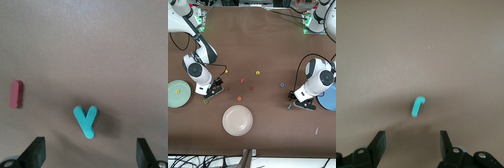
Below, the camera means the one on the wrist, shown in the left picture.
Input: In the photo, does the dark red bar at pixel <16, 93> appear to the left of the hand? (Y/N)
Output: Y
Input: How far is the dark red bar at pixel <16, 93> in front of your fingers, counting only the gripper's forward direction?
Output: 0.008 m
